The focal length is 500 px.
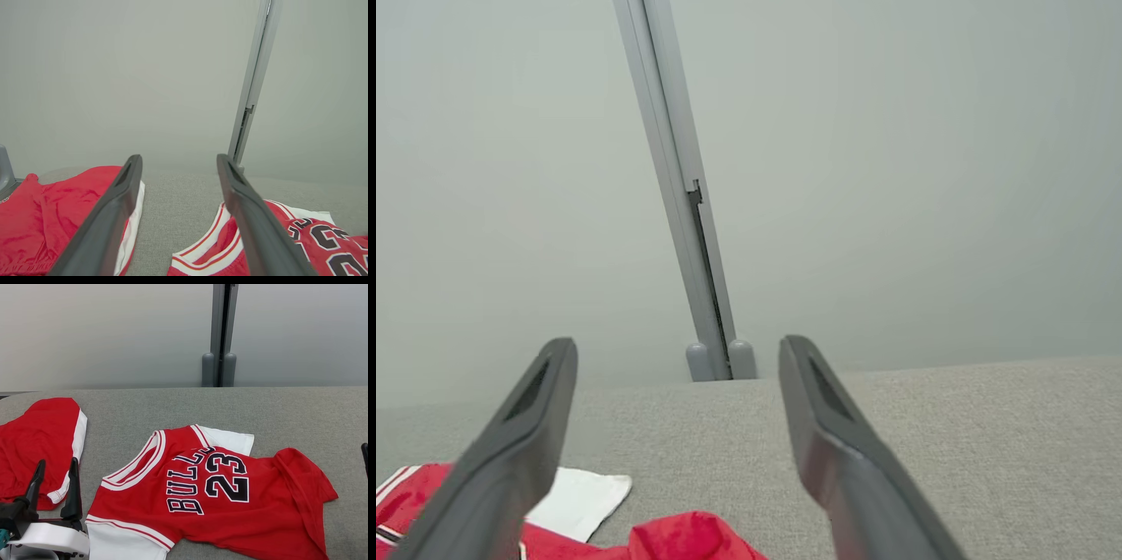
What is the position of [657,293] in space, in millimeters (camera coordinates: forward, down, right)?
(768, 21, -142)

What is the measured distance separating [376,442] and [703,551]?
39.4cm

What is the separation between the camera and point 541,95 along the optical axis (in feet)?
2.216

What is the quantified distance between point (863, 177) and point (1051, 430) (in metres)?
0.403

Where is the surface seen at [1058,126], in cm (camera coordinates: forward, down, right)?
(63.9, -17.5, 35.2)

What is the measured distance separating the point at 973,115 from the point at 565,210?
21.74 inches

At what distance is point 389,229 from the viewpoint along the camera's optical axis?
770 millimetres

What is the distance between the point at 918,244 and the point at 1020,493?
440 mm

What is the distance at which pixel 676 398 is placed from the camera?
45.7 cm

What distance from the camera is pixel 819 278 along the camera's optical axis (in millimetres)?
733

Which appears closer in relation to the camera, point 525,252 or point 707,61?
point 707,61

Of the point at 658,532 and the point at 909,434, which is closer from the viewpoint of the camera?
the point at 658,532

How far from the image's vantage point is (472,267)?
78.2 centimetres

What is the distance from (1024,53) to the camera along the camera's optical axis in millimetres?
615

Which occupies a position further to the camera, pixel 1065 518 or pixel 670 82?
pixel 670 82

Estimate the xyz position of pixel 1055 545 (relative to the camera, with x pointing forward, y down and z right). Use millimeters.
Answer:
(268, 134, 154)

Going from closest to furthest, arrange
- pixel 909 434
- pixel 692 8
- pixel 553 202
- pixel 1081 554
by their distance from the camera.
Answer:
pixel 1081 554 < pixel 909 434 < pixel 692 8 < pixel 553 202

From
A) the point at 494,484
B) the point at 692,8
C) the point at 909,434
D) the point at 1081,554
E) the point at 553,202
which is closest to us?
the point at 494,484

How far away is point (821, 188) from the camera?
2.256ft

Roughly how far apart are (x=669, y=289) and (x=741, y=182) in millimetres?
197

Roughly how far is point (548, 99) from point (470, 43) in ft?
0.431

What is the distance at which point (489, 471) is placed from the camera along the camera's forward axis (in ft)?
0.220

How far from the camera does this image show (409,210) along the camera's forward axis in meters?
0.753
